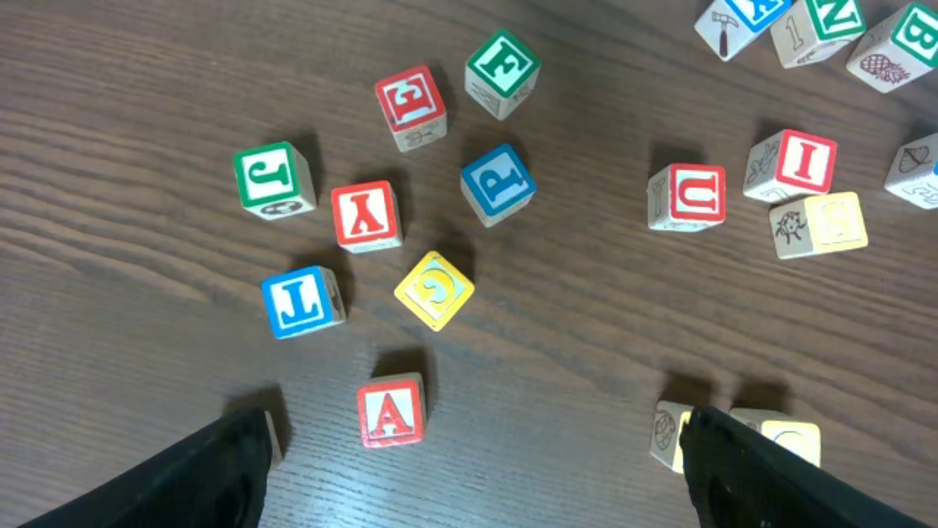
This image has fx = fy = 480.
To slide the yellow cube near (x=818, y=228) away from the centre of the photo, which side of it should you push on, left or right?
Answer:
Left
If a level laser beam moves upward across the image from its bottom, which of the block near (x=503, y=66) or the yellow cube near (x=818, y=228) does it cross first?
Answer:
The yellow cube
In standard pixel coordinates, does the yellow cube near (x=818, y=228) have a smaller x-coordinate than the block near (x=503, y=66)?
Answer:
No
